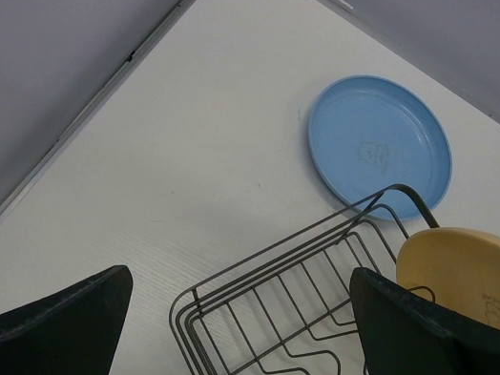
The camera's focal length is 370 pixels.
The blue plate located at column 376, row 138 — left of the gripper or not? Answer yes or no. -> no
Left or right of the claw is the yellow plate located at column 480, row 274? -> right
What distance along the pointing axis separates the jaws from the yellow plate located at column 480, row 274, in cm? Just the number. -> 6.8
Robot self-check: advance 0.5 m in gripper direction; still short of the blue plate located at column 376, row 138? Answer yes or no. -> no
